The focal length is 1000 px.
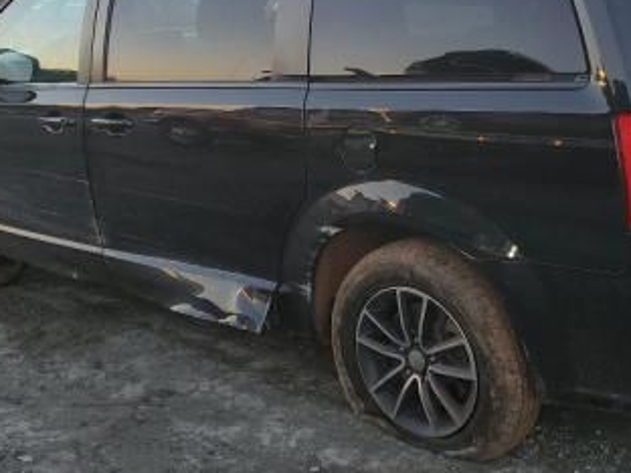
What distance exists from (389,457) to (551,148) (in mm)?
1244

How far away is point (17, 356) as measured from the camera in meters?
4.50

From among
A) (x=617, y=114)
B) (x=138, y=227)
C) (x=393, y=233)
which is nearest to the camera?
(x=617, y=114)

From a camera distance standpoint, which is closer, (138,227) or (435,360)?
(435,360)

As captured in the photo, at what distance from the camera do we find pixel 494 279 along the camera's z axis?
3.02 m

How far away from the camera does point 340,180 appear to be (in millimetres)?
3348

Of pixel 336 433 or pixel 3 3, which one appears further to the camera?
pixel 3 3

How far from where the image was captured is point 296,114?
135 inches

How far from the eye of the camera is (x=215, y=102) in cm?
372

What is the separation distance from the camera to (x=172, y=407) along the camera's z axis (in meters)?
3.92

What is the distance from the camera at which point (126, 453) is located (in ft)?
11.7

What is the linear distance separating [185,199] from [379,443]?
1214 millimetres

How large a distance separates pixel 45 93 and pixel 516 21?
2.40m

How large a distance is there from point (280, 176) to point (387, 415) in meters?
0.92

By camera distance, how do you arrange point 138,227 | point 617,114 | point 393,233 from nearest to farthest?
point 617,114, point 393,233, point 138,227

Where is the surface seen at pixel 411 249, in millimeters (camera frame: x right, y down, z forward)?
(313, 42, 3246)

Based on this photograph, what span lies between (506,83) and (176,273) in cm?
173

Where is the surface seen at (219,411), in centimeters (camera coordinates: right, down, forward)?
(-36, 66, 386)

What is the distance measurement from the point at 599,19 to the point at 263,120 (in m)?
1.29

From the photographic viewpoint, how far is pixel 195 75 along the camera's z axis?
3.85 m

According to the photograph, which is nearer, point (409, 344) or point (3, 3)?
point (409, 344)

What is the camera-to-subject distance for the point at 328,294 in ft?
11.9

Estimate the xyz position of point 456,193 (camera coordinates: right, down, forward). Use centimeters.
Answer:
(43, -13, 303)
